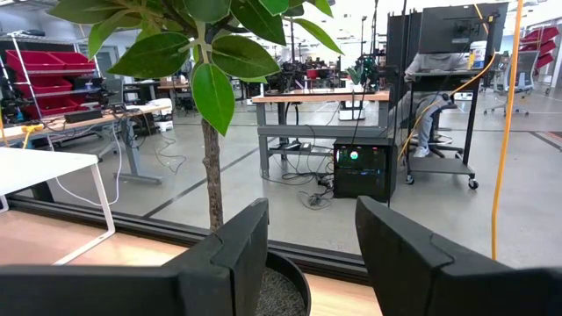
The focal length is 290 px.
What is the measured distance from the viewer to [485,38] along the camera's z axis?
208.7cm

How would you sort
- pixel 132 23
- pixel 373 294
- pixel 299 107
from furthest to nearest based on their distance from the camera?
1. pixel 299 107
2. pixel 373 294
3. pixel 132 23

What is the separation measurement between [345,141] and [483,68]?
3.797ft

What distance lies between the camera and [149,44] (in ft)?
0.37

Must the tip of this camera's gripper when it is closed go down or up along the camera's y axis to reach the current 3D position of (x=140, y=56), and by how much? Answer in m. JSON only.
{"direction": "up", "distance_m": 0.060}

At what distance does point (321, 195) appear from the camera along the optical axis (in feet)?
8.08

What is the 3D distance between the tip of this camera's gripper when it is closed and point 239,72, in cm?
6.8

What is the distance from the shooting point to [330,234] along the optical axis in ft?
6.25

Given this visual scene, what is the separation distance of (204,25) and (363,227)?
0.362ft

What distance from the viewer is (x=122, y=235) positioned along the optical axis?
0.47m

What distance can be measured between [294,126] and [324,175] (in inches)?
21.44

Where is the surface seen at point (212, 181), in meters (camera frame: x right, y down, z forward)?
(-0.044, 0.013, 0.176)

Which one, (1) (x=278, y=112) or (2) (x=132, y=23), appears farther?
(1) (x=278, y=112)

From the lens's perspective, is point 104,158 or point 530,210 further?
point 104,158

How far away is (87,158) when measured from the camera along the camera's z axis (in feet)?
1.41

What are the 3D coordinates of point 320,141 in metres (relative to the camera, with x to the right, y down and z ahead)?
(0.390, -0.186, 2.903)

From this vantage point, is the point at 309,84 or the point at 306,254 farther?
the point at 309,84

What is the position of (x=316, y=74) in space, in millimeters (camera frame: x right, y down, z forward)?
(321, -814, 2692)

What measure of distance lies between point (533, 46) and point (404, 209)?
4.72 m

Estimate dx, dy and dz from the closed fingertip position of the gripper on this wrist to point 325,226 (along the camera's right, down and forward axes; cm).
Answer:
(29.2, 44.9, 190.4)

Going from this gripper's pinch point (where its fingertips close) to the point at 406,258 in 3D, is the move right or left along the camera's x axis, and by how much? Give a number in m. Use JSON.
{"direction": "right", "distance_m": 0.020}

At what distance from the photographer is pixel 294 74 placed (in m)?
2.80

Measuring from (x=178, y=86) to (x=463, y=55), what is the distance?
4.95 m

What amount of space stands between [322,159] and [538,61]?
446.6cm

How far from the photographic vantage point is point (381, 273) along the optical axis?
83 mm

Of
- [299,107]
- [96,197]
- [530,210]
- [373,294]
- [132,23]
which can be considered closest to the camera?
[132,23]

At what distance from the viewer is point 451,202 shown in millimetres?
2205
